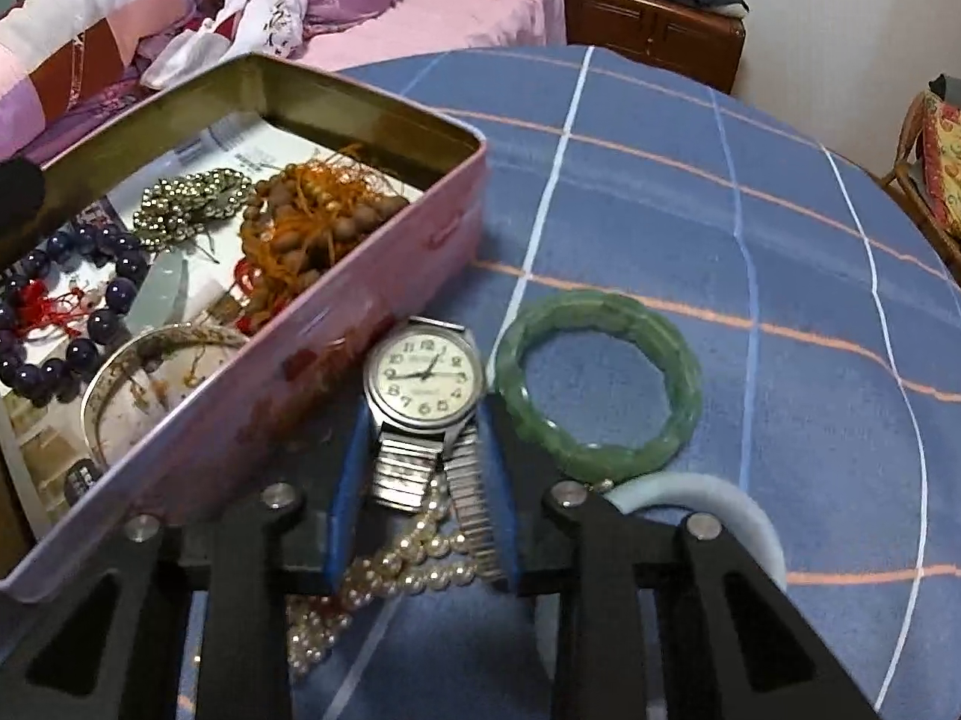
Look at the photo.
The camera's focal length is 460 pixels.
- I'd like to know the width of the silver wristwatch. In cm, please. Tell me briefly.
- About 2.7 cm, judging by the image.
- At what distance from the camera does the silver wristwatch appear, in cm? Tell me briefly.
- Around 12.2 cm.
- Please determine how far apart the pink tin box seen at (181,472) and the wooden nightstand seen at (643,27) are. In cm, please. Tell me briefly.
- roughly 140.2 cm
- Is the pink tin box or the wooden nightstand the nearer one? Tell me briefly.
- The pink tin box, it seems.
